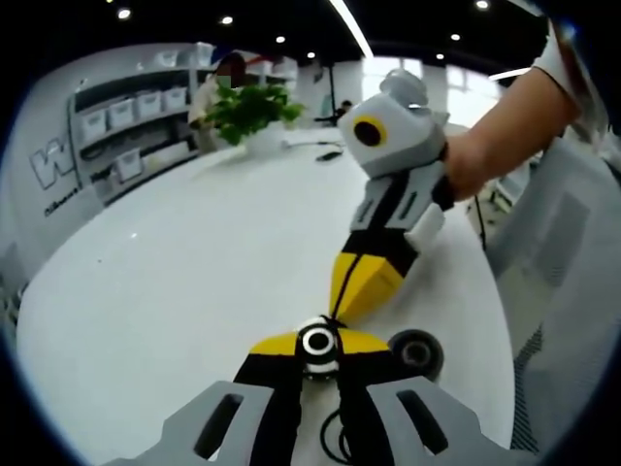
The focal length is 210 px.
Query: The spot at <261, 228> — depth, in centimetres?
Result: 27.2 cm
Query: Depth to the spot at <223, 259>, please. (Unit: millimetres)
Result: 221 mm
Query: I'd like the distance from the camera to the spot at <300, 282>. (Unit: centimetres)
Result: 18.7 cm
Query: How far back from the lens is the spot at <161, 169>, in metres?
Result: 1.688 m
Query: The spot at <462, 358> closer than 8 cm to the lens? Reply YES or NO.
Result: NO
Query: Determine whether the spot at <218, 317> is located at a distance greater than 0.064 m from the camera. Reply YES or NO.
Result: YES
